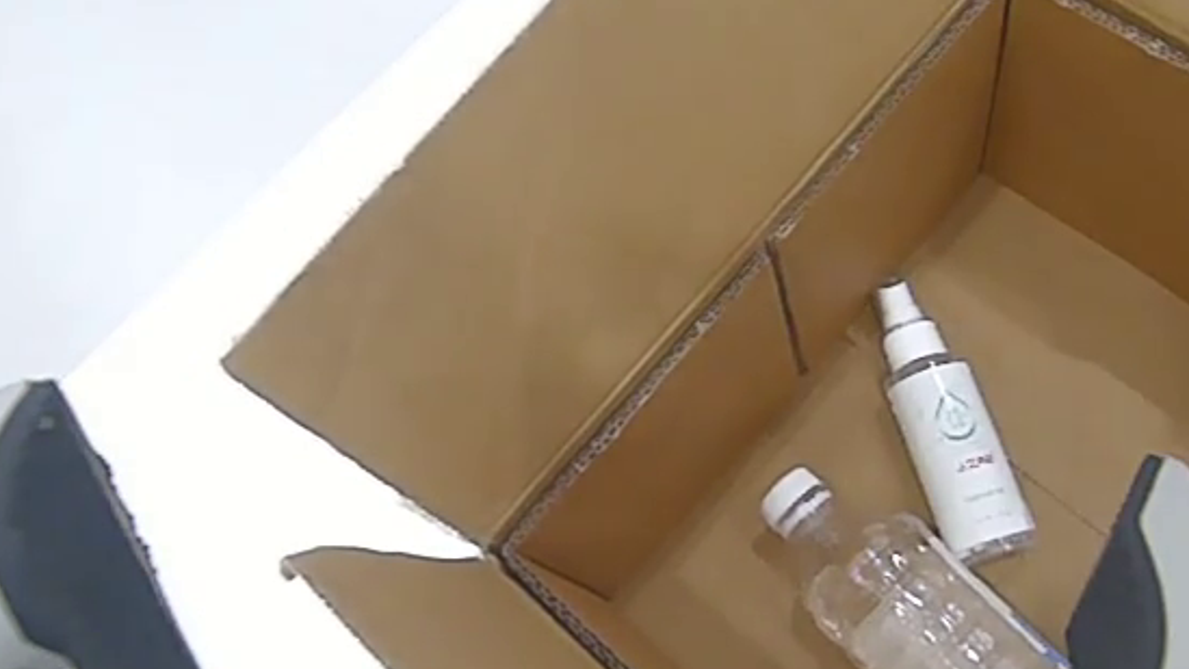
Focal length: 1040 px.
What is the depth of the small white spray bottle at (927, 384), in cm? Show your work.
Real size ≈ 13.6 cm
Endpoints: (886, 284), (997, 554)
Apparent size = √((997 - 886)² + (554 - 284)²) = 292 px
Depth = focal length · real size / apparent size = 1040 · 13.6 / 292 = 48.4 cm
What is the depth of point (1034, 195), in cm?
50.6
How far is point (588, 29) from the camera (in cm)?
30.9
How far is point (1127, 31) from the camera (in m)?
0.372
